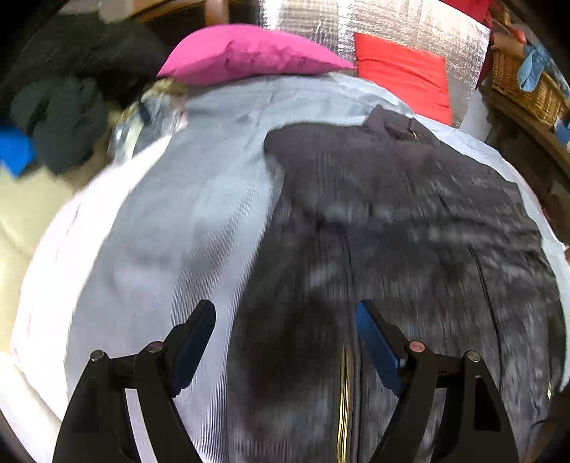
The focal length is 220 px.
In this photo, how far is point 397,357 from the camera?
2.58 inches

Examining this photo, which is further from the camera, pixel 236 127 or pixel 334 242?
pixel 236 127

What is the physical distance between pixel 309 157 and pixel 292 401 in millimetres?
243

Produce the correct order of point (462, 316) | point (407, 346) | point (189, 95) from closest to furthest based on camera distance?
1. point (407, 346)
2. point (462, 316)
3. point (189, 95)

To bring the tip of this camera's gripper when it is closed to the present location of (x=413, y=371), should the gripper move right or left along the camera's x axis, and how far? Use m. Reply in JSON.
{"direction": "right", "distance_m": 0.046}

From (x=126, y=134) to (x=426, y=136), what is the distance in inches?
24.92

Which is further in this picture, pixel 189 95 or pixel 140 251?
pixel 189 95

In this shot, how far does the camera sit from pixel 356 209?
0.197 meters

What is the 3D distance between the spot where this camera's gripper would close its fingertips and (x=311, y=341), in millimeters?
47

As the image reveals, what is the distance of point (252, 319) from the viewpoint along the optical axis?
0.162 metres

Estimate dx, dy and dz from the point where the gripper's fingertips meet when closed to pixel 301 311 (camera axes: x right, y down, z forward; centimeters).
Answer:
(1.4, 1.7, 3.3)

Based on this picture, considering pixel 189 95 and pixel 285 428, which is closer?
pixel 285 428

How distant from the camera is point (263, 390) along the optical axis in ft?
0.438

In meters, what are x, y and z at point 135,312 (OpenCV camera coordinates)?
(-0.148, 0.068, 0.175)

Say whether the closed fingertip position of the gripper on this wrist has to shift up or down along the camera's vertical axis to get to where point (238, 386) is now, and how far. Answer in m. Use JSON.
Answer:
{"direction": "down", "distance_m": 0.071}

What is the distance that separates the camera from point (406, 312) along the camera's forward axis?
0.161 m

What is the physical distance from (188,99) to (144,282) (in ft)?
1.407

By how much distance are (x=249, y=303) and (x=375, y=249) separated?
12.4 cm

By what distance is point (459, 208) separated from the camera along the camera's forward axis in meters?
0.189

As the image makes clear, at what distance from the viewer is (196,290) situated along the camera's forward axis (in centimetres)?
18.7

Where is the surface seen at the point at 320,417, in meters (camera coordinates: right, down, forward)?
(0.027, 0.124, 0.120)

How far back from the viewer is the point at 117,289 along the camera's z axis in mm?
188

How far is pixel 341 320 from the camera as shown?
16.0 centimetres

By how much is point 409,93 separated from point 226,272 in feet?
2.689

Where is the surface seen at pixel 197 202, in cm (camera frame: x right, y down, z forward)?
(-10.6, -5.2, 25.1)

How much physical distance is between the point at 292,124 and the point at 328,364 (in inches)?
13.11

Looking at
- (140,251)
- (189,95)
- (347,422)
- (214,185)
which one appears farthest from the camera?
(189,95)
